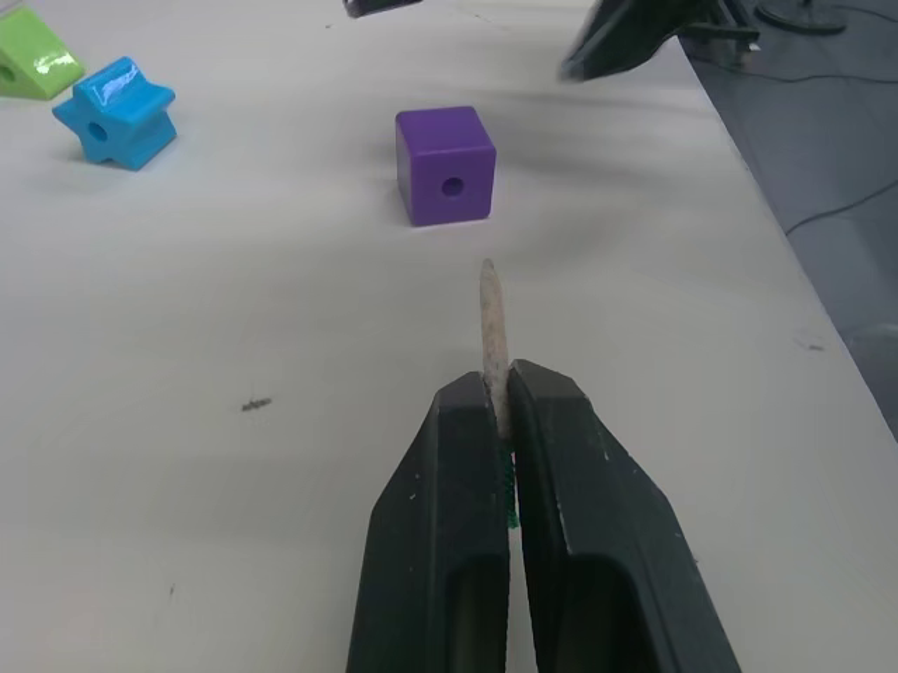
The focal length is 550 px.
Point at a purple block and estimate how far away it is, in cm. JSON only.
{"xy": [445, 164], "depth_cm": 17.5}
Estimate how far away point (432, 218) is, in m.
0.189
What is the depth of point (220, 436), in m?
0.133
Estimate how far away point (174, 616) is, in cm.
10.7
